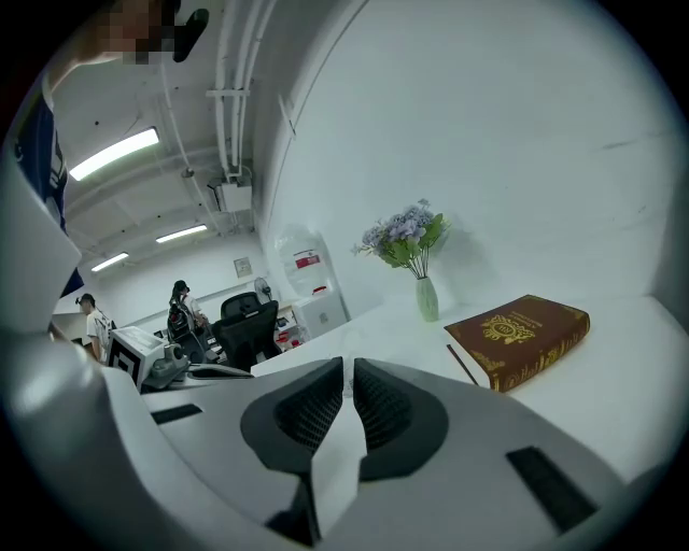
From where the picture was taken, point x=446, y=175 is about 38.4 centimeters away.
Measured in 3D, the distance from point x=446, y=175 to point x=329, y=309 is 97.3 centimeters.
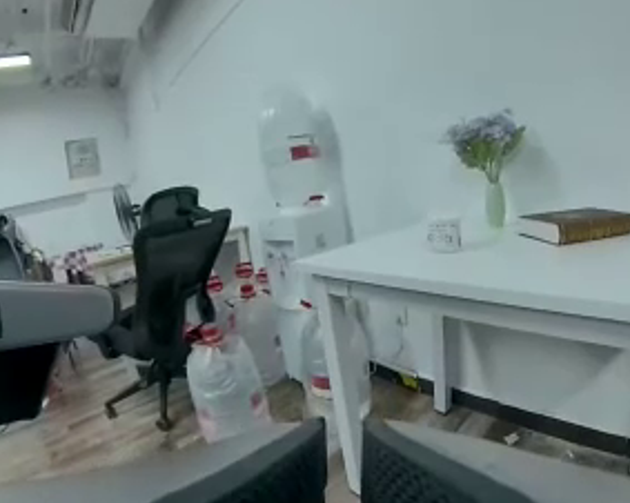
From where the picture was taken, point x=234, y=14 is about 192.7 centimeters away.
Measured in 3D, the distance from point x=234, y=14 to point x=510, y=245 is 220.8 centimeters.
